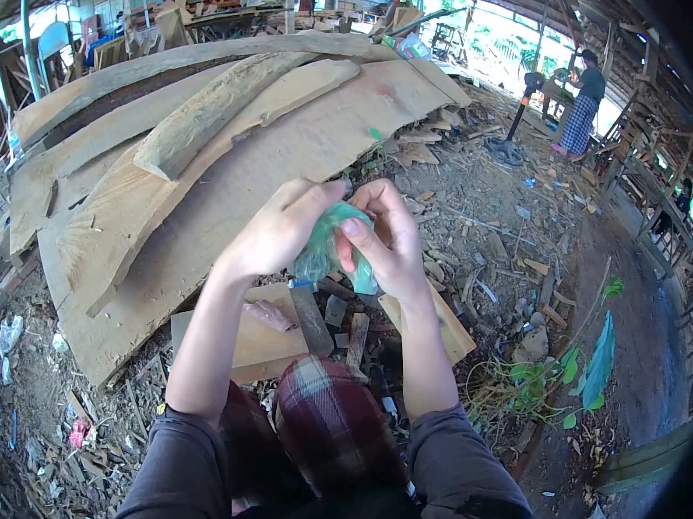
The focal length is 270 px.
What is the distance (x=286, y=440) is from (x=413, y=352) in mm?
219

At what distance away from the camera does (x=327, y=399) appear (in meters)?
0.305

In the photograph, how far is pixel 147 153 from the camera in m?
0.686

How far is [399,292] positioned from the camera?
241 mm

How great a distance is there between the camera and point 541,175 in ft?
6.149

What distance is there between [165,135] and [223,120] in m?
0.241

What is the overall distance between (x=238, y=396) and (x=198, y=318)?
0.731 ft

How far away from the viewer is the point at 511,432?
0.653 m

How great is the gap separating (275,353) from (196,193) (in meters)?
0.605

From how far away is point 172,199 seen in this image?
2.403ft

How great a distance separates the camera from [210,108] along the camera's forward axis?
32.57 inches

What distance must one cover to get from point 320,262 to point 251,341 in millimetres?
417

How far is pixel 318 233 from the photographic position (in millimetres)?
238

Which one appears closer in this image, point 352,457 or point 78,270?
point 352,457

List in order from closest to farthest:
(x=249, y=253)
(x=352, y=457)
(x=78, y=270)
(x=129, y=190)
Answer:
(x=249, y=253) → (x=352, y=457) → (x=78, y=270) → (x=129, y=190)

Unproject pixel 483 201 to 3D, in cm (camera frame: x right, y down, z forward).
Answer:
(81.0, -34.0, 141.1)

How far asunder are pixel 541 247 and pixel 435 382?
1.382 meters

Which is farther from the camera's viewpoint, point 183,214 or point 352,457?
point 183,214

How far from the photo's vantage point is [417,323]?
0.277m

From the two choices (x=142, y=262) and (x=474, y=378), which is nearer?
(x=142, y=262)

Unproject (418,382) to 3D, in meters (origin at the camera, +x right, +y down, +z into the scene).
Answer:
(0.098, 0.161, 0.320)

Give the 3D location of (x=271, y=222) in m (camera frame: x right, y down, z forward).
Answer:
(-0.053, -0.027, 0.184)

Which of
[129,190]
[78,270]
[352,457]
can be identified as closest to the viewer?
[352,457]
